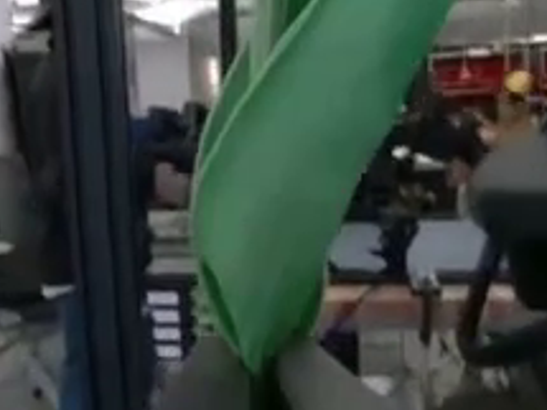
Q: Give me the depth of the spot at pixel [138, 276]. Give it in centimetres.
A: Roughly 50.7 cm.
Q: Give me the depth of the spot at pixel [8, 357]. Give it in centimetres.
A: Roughly 383.5 cm.
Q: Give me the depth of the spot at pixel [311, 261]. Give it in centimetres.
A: Roughly 9.8 cm.
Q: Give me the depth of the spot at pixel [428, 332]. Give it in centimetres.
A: Roughly 171.4 cm.
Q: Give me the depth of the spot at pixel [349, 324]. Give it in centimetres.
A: Roughly 175.0 cm.
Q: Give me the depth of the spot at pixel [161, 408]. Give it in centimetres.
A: Roughly 8.0 cm.
